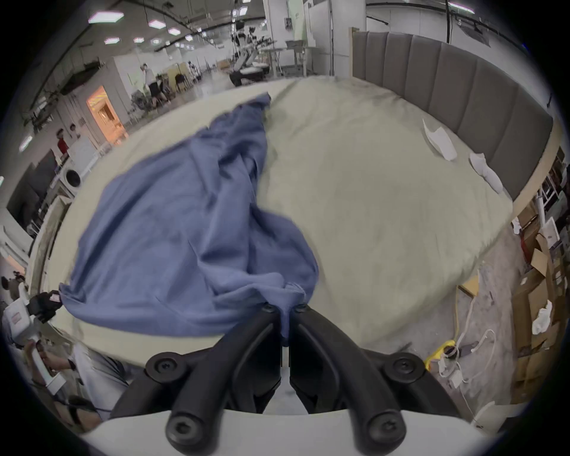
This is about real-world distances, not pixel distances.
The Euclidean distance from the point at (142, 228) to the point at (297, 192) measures 26.0 centimeters.
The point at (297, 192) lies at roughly 22.3 centimeters from the camera.
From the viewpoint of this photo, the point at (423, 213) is 18.6 centimeters away.
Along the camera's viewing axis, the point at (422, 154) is 25.9 centimeters out.
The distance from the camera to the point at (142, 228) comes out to 21.8 centimeters.
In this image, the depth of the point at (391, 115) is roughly 36.2 centimeters.
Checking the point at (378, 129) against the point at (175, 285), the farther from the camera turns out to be the point at (378, 129).
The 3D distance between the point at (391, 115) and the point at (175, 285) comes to 62.9 centimeters.
